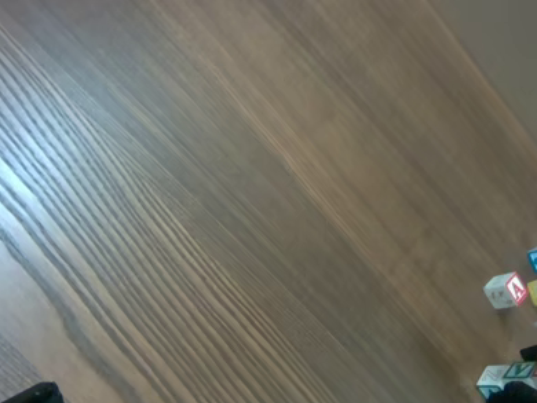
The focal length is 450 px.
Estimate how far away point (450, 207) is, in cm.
53.1
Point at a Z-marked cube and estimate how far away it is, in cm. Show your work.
Pixel: (506, 288)
Opposite edges: (489, 299), (523, 283)
Apparent span = sqrt((523 - 489)**2 + (299 - 283)**2) = 38 px
Real span ~ 4.1 cm
Distance = focal length * real span / apparent span = 450 * 4.1 / 38 = 48.6 cm
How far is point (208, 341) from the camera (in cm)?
35.8
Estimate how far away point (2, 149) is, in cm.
32.3
